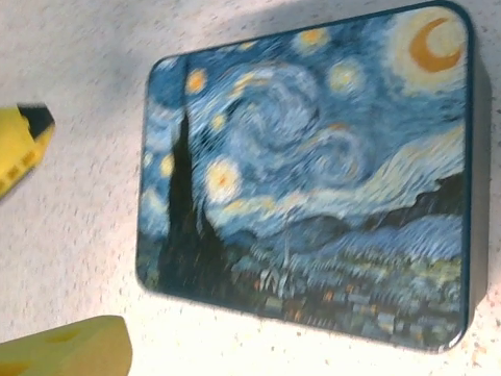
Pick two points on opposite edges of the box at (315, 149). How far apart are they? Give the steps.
Physical span: about 12.6 cm
Endpoints: (308, 325), (321, 25)
Span in the image = sqrt((321 - 308)^2 + (325 - 25)^2) = 300 px
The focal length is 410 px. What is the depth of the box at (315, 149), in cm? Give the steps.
Distance = focal length * physical span / span in the image = 410 * 12.6 / 300 = 17.2 cm
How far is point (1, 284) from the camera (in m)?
0.444
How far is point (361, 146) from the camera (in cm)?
16.1
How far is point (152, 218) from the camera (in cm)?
22.0
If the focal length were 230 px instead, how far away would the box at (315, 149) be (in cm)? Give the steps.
Distance = focal length * physical span / span in the image = 230 * 12.6 / 300 = 9.7 cm
